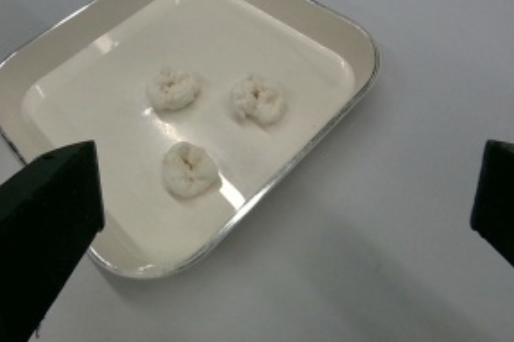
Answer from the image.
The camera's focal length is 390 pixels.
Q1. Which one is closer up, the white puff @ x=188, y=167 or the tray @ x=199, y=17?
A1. The white puff

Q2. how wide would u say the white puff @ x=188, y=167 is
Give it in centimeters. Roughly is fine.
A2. Approx. 2 cm

